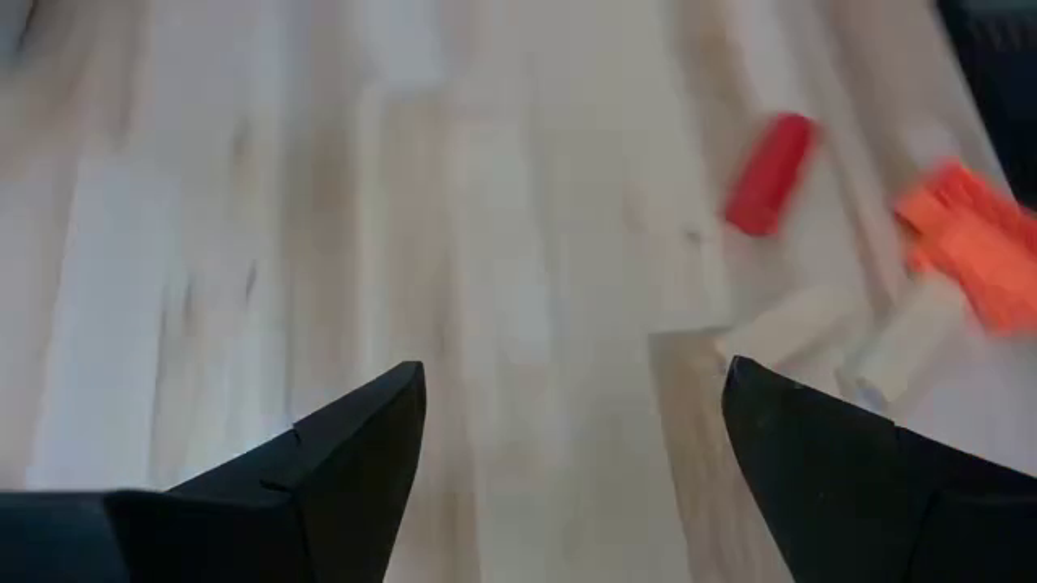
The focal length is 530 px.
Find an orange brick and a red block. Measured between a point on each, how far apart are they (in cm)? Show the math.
Orange brick: pixel (972, 243), depth ≈ 25.6 cm
Red block: pixel (770, 172), depth ≈ 25.7 cm
Offset in the image plane ≈ 10.6 cm
Depth offset = 25.7 - 25.6 = 0.1 cm
Distance = √(offset in the image plane² + depth offset²) = √(10.6² + 0.1²) = 10.6 cm
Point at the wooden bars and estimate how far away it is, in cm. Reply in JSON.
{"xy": [793, 329], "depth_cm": 26.2}
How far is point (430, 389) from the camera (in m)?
0.233
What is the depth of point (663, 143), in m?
0.288
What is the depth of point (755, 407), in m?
0.093
